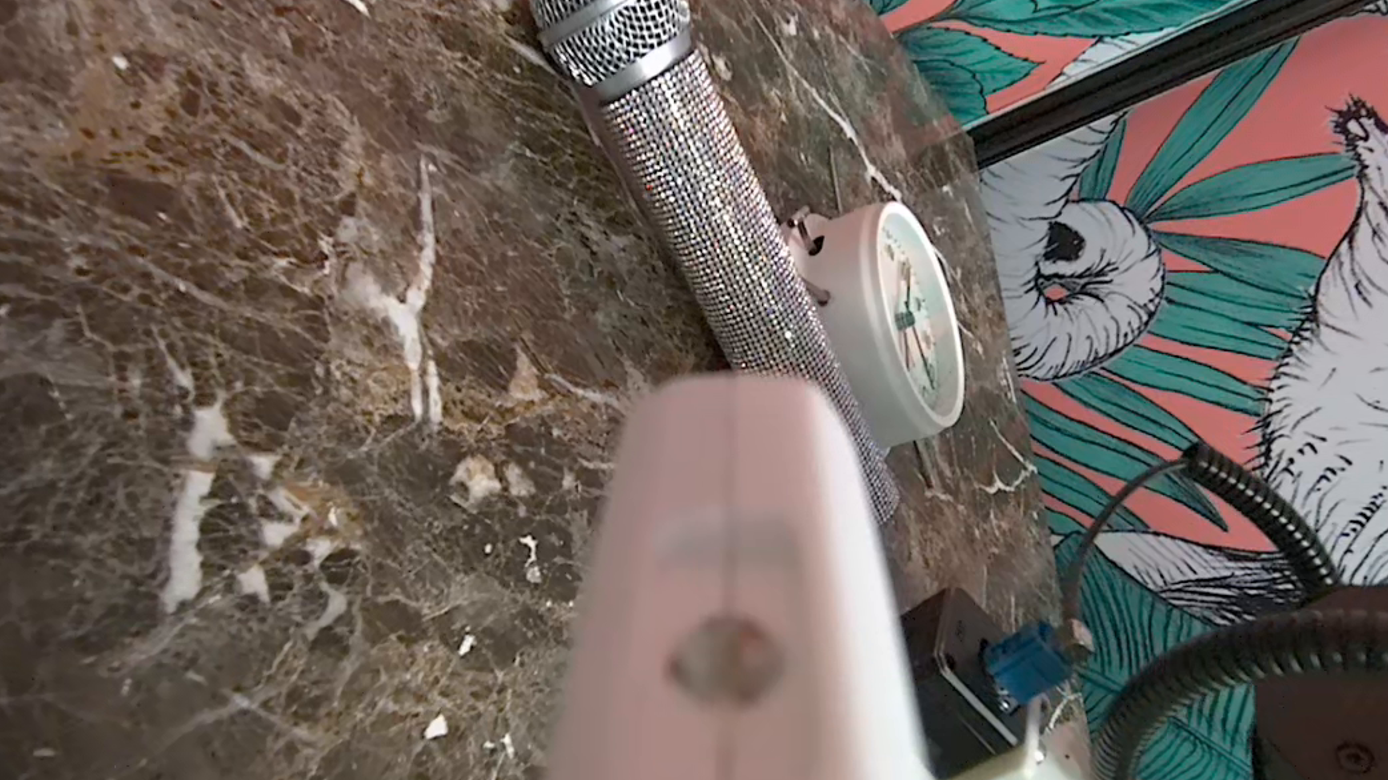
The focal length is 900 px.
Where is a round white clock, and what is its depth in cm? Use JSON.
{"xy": [877, 269], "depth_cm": 37.9}
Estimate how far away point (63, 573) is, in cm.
15.3
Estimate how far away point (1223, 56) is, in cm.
78.5
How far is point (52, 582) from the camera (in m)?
0.15
